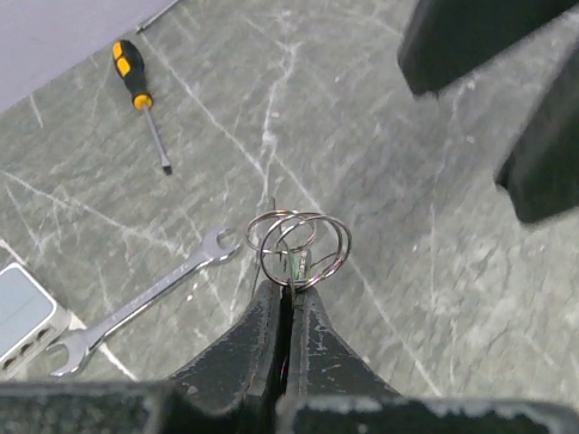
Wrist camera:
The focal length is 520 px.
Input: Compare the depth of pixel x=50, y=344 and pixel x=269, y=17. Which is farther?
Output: It's pixel x=269, y=17.
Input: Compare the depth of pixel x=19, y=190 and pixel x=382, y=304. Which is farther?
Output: It's pixel x=19, y=190.
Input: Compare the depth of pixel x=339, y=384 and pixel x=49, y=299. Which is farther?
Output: It's pixel x=49, y=299.
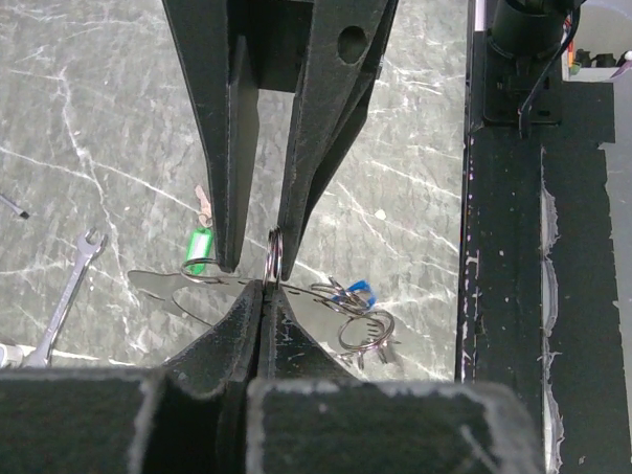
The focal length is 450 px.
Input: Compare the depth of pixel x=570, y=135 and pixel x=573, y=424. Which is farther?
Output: It's pixel x=570, y=135.
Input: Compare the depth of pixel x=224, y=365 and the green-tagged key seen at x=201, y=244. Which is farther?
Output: It's the green-tagged key seen at x=201, y=244.
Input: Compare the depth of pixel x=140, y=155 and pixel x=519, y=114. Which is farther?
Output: It's pixel x=140, y=155.
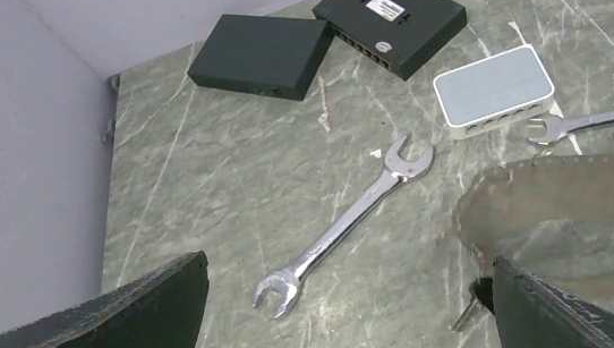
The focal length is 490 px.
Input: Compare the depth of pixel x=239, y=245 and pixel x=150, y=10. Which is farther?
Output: It's pixel x=150, y=10.
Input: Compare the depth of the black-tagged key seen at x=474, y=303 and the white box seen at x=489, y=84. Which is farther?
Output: It's the white box.
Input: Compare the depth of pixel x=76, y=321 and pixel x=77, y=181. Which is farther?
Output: It's pixel x=77, y=181.
